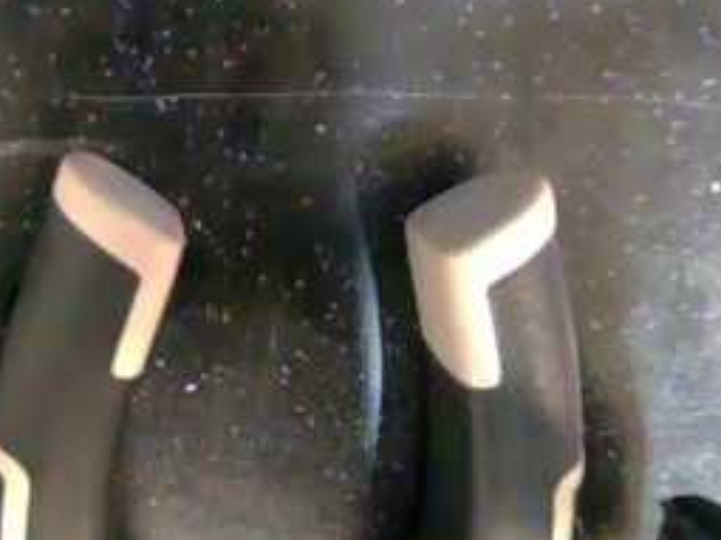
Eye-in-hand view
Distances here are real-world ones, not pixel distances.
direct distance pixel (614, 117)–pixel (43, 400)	6 cm.
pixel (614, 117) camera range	10 cm.
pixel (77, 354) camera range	8 cm.
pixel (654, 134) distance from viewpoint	10 cm.
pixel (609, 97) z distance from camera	10 cm.
